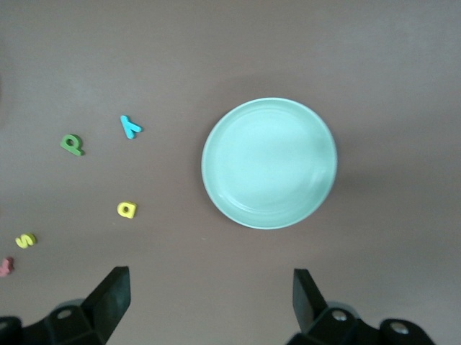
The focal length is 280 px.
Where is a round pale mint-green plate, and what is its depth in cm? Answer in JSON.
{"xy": [269, 158], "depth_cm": 43.1}
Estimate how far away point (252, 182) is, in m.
0.438
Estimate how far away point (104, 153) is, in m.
0.426
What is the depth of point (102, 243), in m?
0.460
